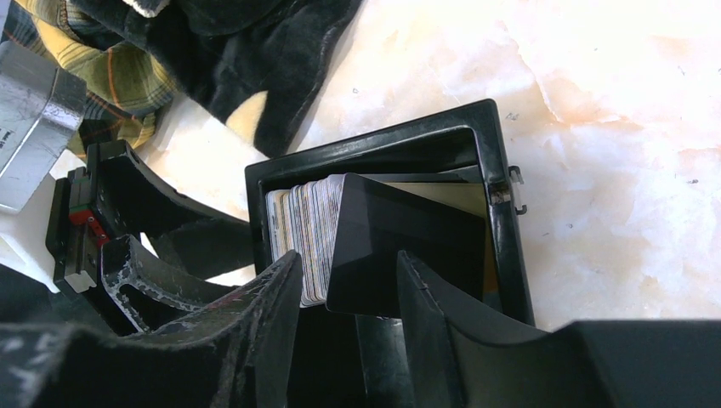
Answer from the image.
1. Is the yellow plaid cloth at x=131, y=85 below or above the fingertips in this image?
Above
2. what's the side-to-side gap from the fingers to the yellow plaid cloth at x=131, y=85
Left 16.5 cm
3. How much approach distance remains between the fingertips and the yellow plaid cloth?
Around 16.2 cm
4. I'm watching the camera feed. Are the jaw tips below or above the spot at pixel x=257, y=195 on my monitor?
Below
